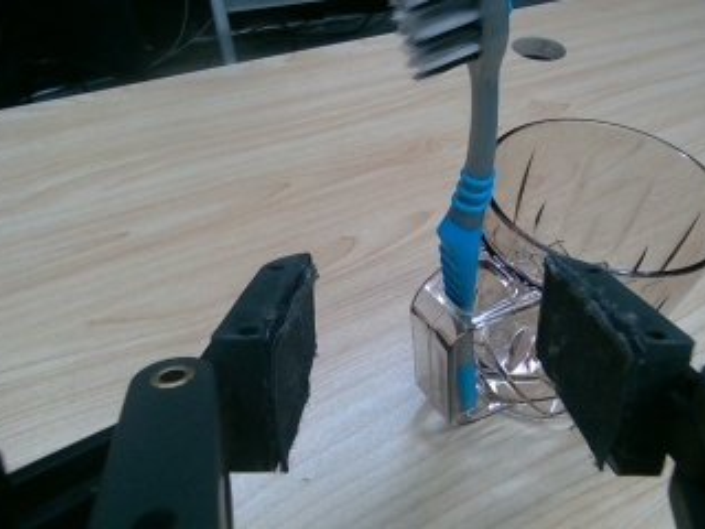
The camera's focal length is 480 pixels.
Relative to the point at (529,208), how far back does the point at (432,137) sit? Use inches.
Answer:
about 5.6 in
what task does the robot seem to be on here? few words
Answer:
picking up or placing a toothbrush
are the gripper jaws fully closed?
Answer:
No, there's a wide gap between them.
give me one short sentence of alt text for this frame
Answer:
A gripper's open jaws near a blue and grey toothbrush standing in a clear holder on a wooden desk.
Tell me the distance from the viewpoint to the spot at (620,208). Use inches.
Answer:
about 7.2 in
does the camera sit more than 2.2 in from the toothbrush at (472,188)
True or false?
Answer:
true
